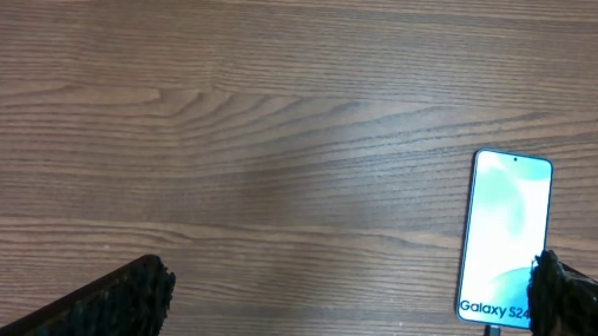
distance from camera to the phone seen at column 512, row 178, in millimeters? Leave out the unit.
360
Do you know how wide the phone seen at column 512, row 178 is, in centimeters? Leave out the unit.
7.5
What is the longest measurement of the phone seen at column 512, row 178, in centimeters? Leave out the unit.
15.6
